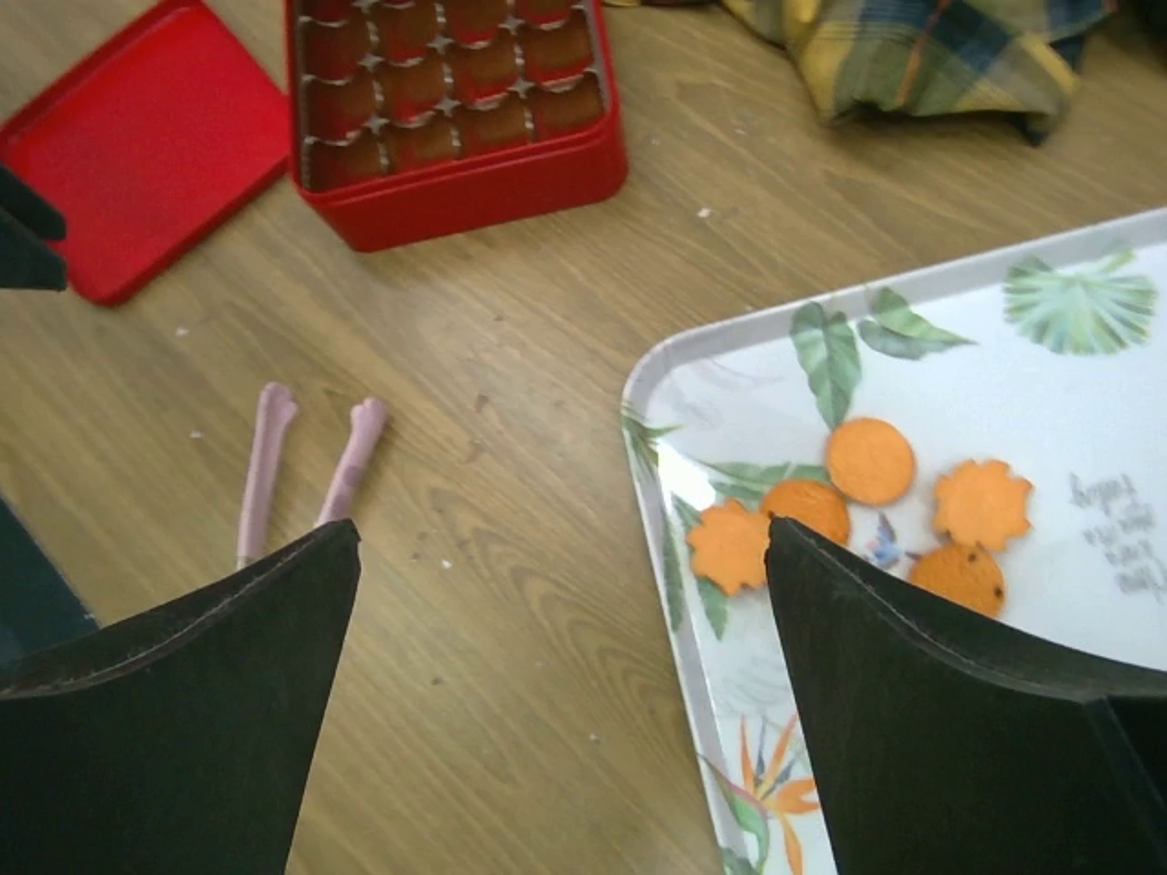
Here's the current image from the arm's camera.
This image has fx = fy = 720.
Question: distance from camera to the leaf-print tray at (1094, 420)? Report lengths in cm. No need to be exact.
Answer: It's roughly 34 cm from the lens.

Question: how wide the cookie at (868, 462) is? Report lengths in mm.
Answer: About 42 mm across.

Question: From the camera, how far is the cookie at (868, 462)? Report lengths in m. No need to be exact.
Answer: It's 0.35 m away.

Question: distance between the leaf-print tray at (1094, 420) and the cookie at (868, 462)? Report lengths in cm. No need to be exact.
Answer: Looks like 11 cm.

